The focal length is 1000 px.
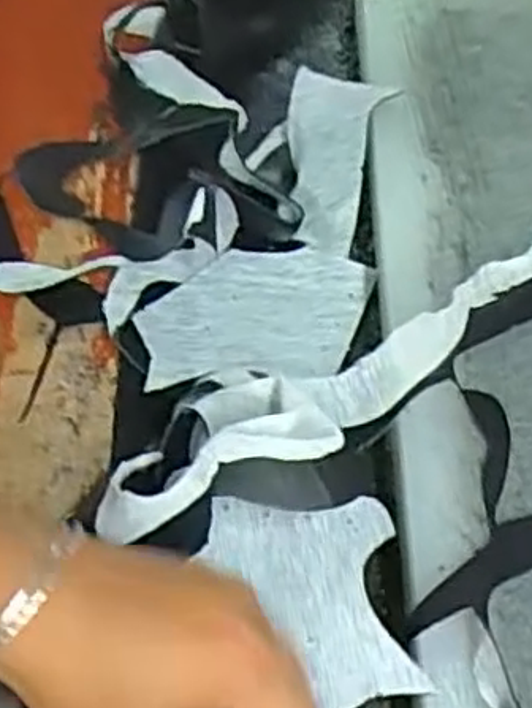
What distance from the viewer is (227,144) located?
0.57 metres

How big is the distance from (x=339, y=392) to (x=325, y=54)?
27.7cm

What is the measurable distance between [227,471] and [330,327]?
0.14 meters

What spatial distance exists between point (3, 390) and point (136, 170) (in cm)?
15.8

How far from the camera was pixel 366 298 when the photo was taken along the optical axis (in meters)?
0.56

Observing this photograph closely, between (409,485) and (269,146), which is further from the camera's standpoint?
(269,146)

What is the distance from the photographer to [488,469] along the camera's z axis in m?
0.46

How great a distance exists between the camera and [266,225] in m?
0.57

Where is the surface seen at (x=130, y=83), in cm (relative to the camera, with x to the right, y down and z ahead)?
(-7.9, -15.8, 60.2)

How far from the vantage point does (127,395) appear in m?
0.50

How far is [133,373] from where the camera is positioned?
0.51 meters

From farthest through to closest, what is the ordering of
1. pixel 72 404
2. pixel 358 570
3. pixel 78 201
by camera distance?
pixel 78 201
pixel 72 404
pixel 358 570

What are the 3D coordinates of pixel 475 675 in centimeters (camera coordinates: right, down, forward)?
(8.6, 13.2, 40.0)

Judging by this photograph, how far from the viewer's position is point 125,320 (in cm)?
51.7

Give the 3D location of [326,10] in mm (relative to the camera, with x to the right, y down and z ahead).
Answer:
(41, -226, 678)

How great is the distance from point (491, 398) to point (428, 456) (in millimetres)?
46

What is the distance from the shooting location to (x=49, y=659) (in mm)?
310

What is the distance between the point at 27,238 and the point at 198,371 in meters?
0.12

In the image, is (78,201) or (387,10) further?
(387,10)

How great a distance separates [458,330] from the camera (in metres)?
0.50

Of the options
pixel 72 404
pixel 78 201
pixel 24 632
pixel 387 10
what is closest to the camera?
pixel 24 632

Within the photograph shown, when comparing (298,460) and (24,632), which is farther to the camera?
(298,460)

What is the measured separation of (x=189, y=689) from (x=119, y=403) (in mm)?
207
